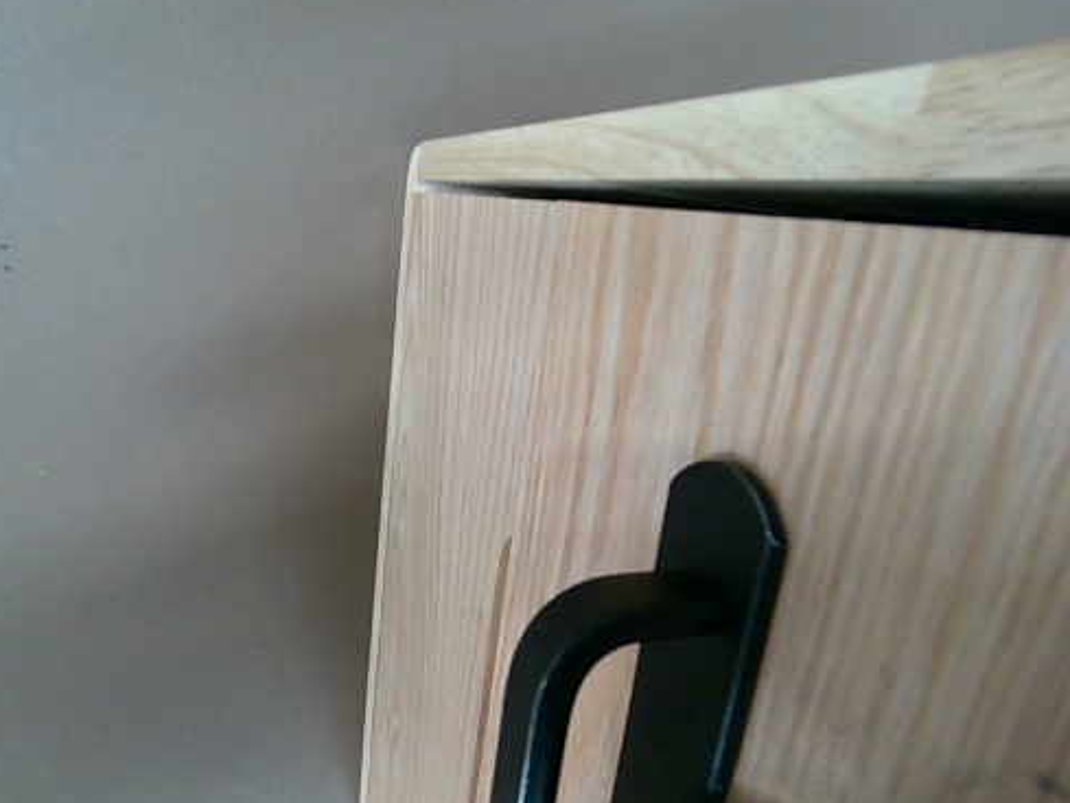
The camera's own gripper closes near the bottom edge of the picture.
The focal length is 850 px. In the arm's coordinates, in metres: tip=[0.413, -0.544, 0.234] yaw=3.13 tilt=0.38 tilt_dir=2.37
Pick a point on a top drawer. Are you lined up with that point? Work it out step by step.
Top drawer: at (845, 537)
Going straight down, the gripper lands at: (234, 444)
Gap right in the picture ≈ 0.064 m
Gap up in the picture ≈ 0.065 m (measured parallel to the ground, though from here the point appears below the landing spot)
Picture right, in the arm's axes = (cos(yaw), sin(yaw)) = (cos(3.13), sin(3.13)) = (-1.000, 0.012)
Picture up, in the arm's axes = (-sin(yaw), cos(yaw)) = (-0.012, -1.000)
Move = gap right × picture right + gap up × picture up = 0.064 × (-1.000, 0.012) + 0.065 × (-0.012, -1.000) = (-0.065, -0.064) m
Goal = tip + move = (0.413, -0.544) + (-0.065, -0.064) = (0.348, -0.608) m
Length of the move = √((-0.065)² + (-0.064)²) = 0.091 m
Lined up (within 0.02 m)? 0.091 ≥ 0.02, so no
